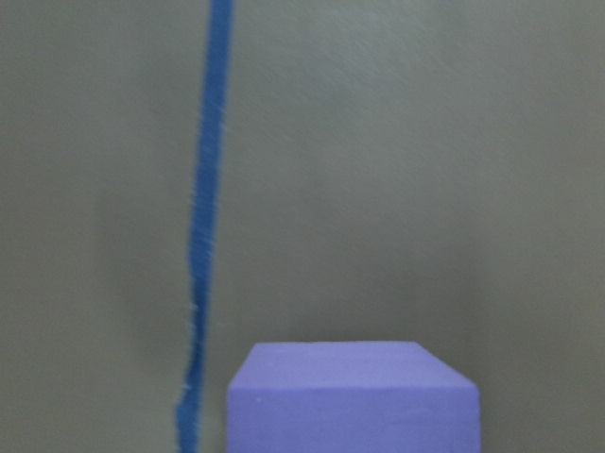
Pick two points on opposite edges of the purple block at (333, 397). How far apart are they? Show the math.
Physical size: about 5.7 cm
Edge pixels: (228, 397), (477, 397)
Size in pixels = 477 - 228 = 249 px
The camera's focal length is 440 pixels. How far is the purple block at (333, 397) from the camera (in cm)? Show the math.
Distance from the camera = focal length * physical size / size in pixels = 440 * 5.7 / 249 = 10.1 cm
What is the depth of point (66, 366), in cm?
17.1
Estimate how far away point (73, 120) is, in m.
0.18
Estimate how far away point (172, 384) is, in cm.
17.2
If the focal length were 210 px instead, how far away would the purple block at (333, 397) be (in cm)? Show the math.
Distance from the camera = focal length * physical size / size in pixels = 210 * 5.7 / 249 = 4.8 cm
